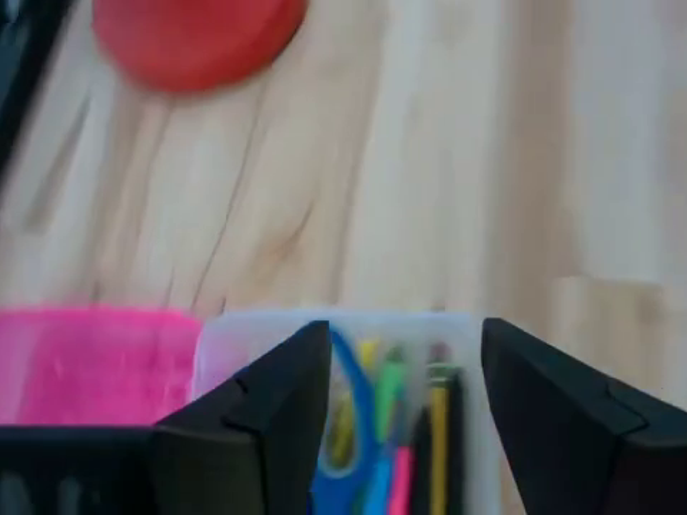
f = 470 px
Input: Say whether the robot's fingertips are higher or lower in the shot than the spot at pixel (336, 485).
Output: higher
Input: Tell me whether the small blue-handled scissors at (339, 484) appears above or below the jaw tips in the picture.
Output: below
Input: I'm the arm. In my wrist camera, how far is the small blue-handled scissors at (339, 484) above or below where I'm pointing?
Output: down: 10.1 cm
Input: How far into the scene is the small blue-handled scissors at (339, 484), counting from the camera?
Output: approx. 19.6 cm
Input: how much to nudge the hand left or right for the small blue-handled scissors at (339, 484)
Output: left: 2.2 cm
